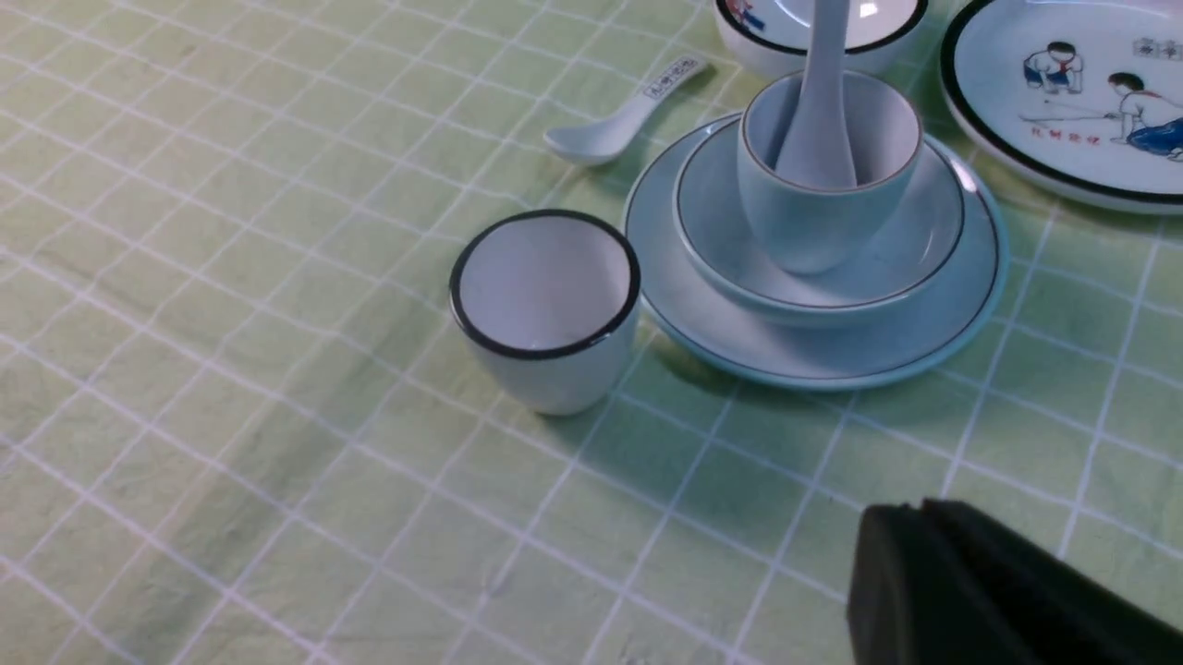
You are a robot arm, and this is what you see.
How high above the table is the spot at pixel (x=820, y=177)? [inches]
2.5 in
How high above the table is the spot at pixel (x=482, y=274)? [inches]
2.6 in
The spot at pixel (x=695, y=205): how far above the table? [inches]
1.6 in
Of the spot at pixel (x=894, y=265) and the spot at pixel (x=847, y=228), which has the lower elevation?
the spot at pixel (x=894, y=265)
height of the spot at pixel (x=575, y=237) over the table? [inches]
2.7 in
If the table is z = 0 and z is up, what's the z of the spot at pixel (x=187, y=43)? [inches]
0.0 in
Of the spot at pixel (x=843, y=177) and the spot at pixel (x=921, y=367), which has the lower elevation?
the spot at pixel (x=921, y=367)
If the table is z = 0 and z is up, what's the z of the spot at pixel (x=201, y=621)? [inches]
0.0 in
